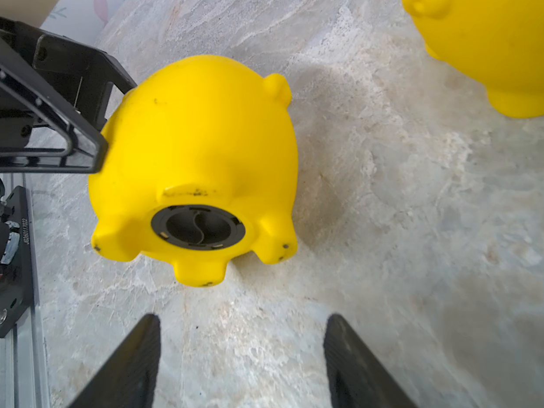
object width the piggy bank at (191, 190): 0.09 metres
